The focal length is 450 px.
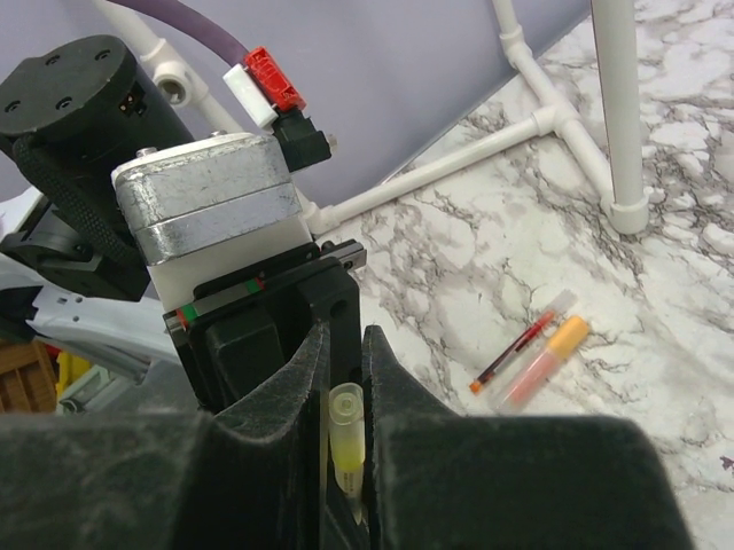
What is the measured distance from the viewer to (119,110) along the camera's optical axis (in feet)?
0.53

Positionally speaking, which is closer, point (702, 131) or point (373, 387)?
point (373, 387)

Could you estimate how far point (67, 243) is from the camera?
9.10 inches

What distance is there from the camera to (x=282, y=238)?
165 millimetres

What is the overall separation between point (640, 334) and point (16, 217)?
0.49 metres

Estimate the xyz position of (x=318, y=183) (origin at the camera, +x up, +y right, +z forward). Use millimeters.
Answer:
(145, -80, 692)

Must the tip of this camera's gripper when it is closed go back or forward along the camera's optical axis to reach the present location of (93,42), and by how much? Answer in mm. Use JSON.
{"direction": "forward", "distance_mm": 24}

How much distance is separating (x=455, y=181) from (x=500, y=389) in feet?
0.98

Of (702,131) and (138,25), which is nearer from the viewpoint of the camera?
(138,25)

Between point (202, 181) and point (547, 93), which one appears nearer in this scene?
point (202, 181)

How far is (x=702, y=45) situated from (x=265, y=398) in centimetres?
69.9

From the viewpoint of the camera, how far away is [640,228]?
44.3 centimetres

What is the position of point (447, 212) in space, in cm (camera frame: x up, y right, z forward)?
(8.7, 10.2, 59.4)

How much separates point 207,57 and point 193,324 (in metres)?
0.48

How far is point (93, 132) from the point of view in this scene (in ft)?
0.52

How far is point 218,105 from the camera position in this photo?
0.51 meters

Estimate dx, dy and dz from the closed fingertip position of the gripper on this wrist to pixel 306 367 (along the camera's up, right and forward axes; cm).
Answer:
(-0.1, -0.9, -4.4)

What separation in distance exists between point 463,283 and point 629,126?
234 mm

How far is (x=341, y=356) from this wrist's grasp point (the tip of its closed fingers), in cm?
2.6

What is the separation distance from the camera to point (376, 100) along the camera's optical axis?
65.3 centimetres

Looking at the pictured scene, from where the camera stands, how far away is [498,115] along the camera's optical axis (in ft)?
2.12

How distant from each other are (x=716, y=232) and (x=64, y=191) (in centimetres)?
51.4

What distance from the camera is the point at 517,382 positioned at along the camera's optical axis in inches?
16.66

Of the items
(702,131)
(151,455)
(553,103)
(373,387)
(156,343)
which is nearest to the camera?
(151,455)

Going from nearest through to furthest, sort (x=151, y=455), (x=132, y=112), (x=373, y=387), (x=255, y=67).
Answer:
(x=151, y=455) → (x=373, y=387) → (x=255, y=67) → (x=132, y=112)

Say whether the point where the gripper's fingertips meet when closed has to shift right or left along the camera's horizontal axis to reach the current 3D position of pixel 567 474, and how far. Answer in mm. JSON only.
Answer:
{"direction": "right", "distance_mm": 20}

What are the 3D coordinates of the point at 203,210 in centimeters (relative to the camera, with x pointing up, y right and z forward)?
(1.6, -4.0, 10.8)
